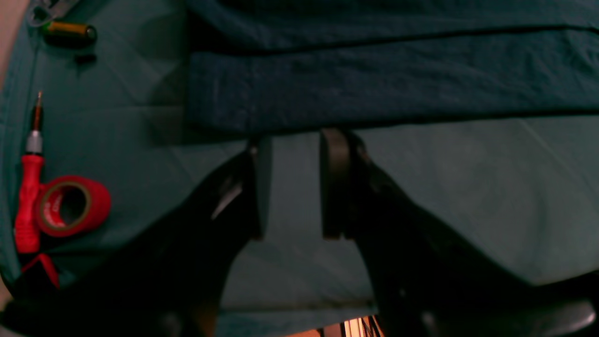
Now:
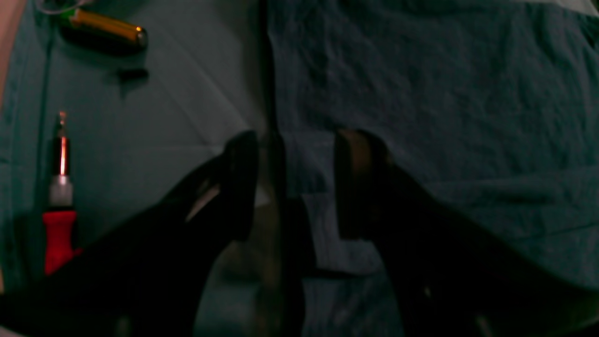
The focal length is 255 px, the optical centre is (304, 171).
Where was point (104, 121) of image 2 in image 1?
[67, 94]
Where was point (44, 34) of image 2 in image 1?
[34, 41]
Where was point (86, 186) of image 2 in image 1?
[53, 138]
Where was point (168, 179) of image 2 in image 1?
[108, 130]
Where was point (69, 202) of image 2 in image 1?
[39, 149]
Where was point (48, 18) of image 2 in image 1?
[37, 30]
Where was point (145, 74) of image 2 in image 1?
[94, 58]
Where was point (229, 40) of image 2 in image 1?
[155, 28]
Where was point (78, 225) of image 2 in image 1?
[46, 166]
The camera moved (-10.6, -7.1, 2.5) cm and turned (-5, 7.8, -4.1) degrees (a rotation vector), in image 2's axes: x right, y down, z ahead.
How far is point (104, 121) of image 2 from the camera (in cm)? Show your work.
In image 1: (67, 94)
Lens distortion: small
Corrected for the turn = (67, 94) rotated by (5, -7.8, 4.1) degrees = (-10, 33)
Shift in x = -10 − 104 = -114 px
Pixels from centre = -10 − 304 = -314 px
Depth = (focal length × move right − pixels from centre × move ahead) ÷ shift = (255 × (-10.6) − (-314) × 2.5) ÷ (-114) = (-2703 − (-785)) ÷ (-114) = -1918 ÷ (-114) = 16.8 cm
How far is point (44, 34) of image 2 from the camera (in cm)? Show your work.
In image 1: (34, 41)
Lens distortion: too large to triangulate
Estimated depth ≈ 15.6 cm
